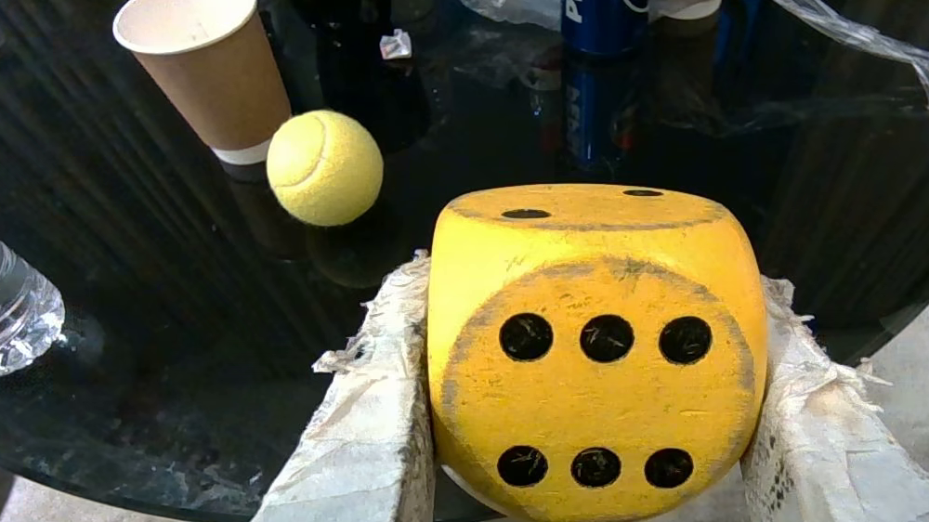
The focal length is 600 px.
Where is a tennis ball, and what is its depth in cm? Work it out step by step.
Pixel: (324, 166)
Edge pixels: (298, 115), (351, 220)
Apparent size = √((351 - 298)² + (220 - 115)²) = 118 px
Physical size ≈ 6.3 cm
Distance = focal length × physical size / apparent size = 600 × 6.3 / 118 = 32.0 cm
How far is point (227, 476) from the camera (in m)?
0.29
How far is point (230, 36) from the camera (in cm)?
33.6
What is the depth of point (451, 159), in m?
0.40
